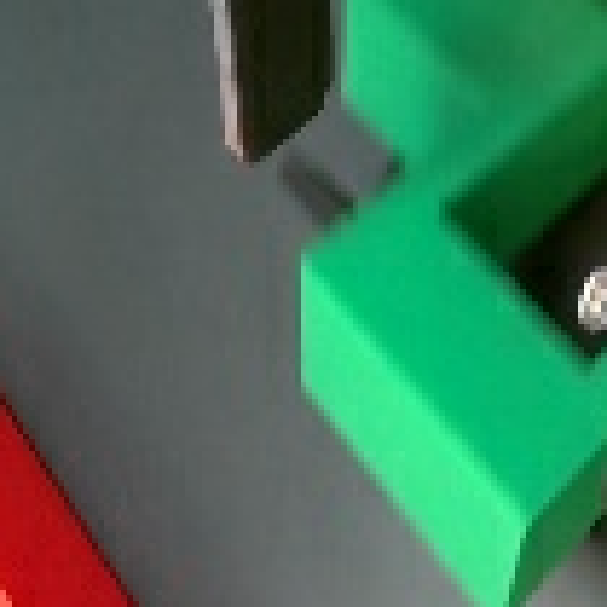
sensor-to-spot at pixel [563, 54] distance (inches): 8.4
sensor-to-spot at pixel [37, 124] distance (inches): 14.3
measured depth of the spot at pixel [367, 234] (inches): 7.3
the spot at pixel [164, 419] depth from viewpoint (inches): 12.2
